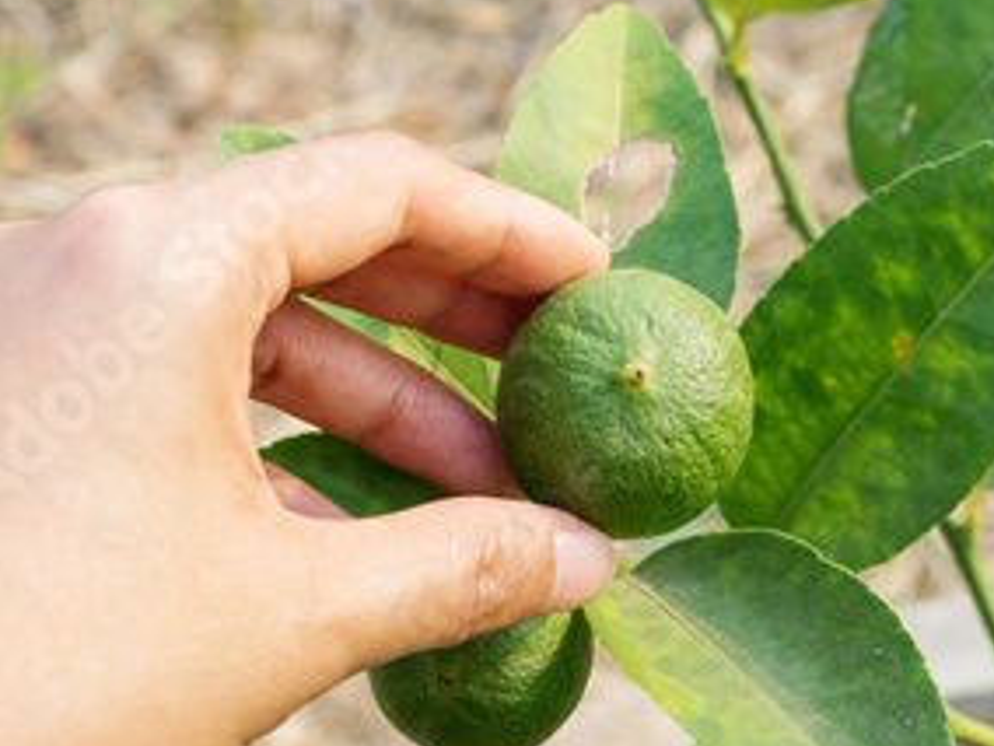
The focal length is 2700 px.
Guess how far the green lime seen at (624, 401) is from the lens.
Answer:
418 mm
Taking depth into account, what's the distance between the green leaf seen at (922, 341) and the green lime seen at (624, 401)?
Answer:
48 mm
Depth to the spot at pixel (110, 253), please.
Answer:
406 mm
